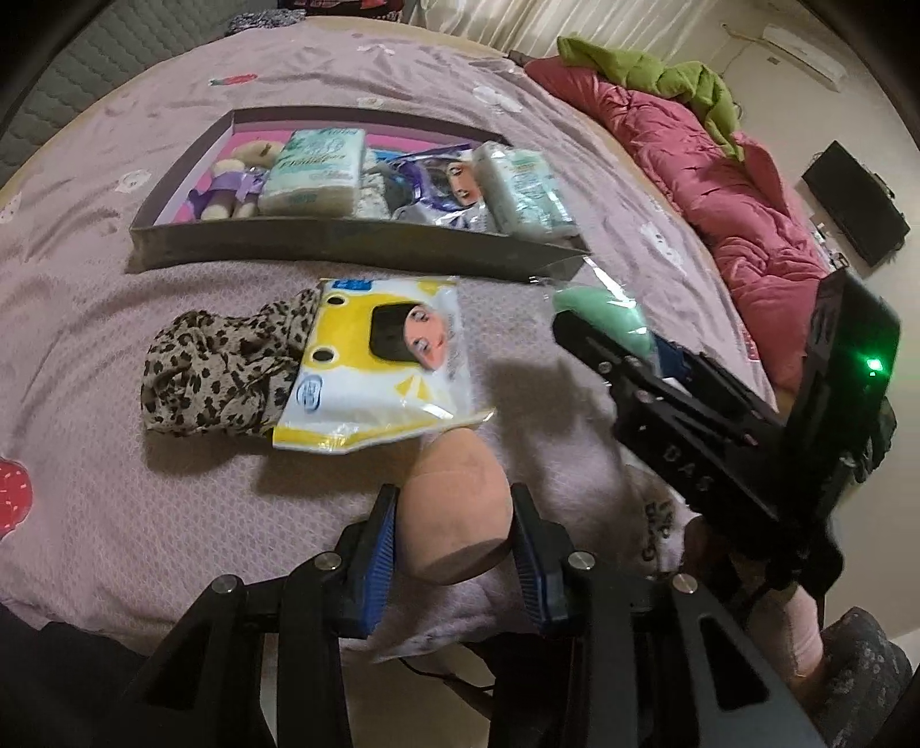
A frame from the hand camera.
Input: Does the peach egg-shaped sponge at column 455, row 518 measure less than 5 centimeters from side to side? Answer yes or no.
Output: Yes.
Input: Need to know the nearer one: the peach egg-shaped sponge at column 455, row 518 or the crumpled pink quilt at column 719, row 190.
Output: The peach egg-shaped sponge.
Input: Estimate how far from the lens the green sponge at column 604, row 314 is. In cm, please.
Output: 15.6 centimeters.
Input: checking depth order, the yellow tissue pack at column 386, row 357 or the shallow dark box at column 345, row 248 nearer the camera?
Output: The yellow tissue pack.
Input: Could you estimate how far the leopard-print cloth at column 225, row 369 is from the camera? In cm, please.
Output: 11.0 centimeters.
